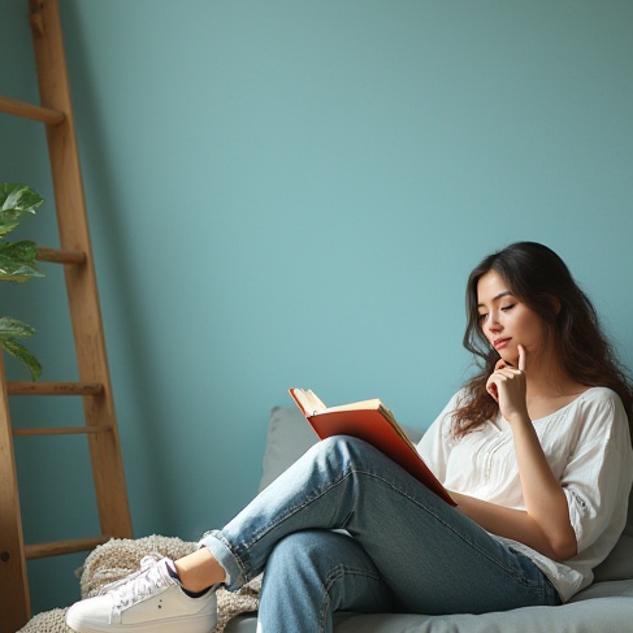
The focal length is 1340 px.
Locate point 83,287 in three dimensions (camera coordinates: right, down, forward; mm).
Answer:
(-556, -68, 3175)

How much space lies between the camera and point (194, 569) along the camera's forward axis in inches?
91.5

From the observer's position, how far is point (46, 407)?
10.7 ft

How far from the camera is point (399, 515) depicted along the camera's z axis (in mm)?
2360

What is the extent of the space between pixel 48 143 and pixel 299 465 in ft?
4.17

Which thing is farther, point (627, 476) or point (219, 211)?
point (219, 211)

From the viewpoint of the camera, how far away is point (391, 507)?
236cm

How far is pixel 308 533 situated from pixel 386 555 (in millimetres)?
155

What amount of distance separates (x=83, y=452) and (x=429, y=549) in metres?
1.16

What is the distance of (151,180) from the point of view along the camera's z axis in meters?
3.26

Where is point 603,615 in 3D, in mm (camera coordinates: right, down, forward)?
(497, 519, 2333)

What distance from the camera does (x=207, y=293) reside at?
3.23 meters

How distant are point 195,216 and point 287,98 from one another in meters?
0.36

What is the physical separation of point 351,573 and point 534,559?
14.1 inches

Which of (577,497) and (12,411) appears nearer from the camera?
(577,497)

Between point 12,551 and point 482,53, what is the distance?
1584 millimetres

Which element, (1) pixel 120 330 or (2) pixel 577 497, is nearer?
(2) pixel 577 497

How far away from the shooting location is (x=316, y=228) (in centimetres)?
322

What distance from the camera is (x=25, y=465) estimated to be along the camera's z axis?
3.26m

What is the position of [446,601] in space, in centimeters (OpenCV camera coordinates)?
(24, 52, 246)

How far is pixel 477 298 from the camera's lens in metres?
2.94
